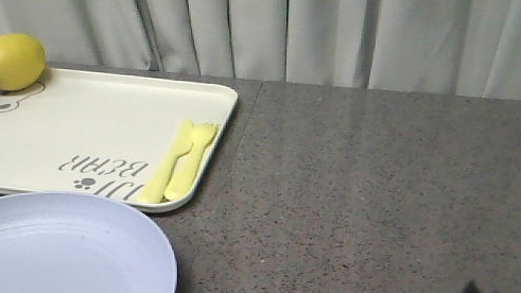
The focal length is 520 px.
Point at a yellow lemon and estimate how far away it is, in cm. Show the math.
Location: (11, 61)
Edge pixels: (7, 34), (16, 89)
Span in pixels = sqrt((16 - 7)**2 + (89 - 34)**2) = 56 px
Physical span ~ 6.6 cm
Depth = focal length * physical span / span in pixels = 520 * 6.6 / 56 = 61.3 cm
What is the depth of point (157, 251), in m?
0.40
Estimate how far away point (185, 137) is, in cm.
56.8
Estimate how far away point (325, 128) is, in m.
0.61
